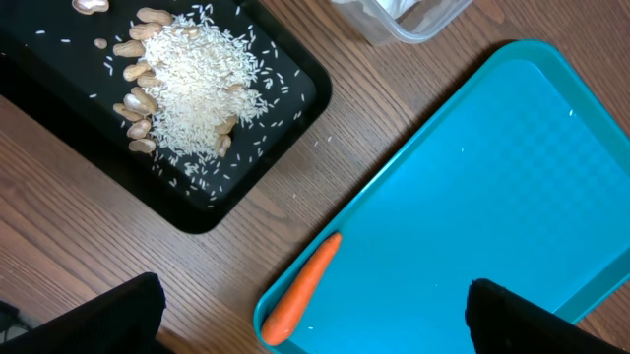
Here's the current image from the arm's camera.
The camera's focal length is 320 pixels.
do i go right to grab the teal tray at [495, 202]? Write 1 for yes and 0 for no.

1

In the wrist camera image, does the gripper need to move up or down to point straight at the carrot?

Down

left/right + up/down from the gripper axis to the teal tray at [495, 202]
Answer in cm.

Right by 19.3 centimetres, then down by 10.1 centimetres

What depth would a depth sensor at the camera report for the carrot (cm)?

32.2 centimetres

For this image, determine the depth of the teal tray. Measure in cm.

34.0 centimetres

